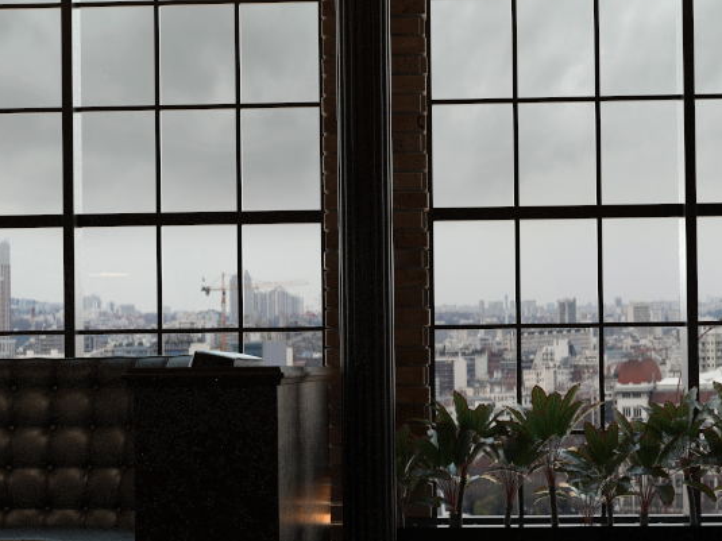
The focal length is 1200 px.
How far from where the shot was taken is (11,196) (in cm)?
585

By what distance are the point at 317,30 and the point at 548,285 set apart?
1.65 m

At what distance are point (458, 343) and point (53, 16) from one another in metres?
2.51

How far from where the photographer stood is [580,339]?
5.65m

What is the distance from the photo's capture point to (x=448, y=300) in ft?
18.7

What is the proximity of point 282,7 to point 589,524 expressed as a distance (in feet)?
9.28

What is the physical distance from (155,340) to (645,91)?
262 cm

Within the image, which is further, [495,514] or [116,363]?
[495,514]

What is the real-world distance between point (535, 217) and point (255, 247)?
134 cm

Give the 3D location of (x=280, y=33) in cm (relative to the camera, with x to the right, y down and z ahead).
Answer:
(-39, -113, 584)

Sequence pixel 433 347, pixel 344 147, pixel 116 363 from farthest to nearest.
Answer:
pixel 433 347 > pixel 116 363 > pixel 344 147

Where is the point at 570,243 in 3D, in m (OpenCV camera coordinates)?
(0.99, -0.13, 5.69)

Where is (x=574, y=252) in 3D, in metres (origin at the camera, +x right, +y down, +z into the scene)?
(1.01, -0.08, 5.69)

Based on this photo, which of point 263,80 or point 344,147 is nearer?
point 344,147

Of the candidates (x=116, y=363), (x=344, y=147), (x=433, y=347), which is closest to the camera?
(x=344, y=147)

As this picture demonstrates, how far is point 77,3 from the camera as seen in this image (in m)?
5.90

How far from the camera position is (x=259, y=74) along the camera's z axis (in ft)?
19.1

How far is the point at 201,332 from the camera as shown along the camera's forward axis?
5.73 m

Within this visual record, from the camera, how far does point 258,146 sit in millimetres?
5804

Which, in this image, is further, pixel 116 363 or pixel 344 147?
pixel 116 363

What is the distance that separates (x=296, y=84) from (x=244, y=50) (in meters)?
0.30

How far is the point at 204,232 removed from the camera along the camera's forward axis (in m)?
5.78

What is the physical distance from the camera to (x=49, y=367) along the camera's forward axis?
521 cm
